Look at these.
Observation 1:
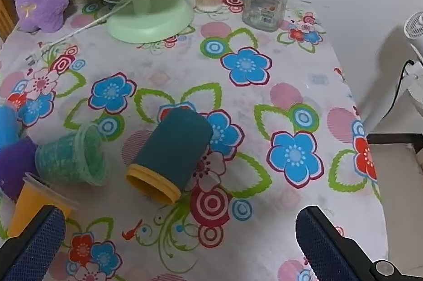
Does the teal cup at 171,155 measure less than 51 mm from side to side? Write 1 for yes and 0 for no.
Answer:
0
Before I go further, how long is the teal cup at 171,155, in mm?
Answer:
About 118 mm.
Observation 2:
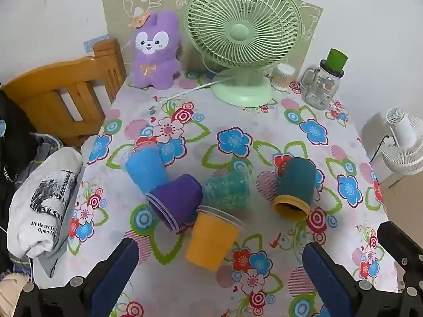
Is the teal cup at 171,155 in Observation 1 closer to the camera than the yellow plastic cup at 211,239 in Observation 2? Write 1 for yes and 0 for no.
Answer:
0
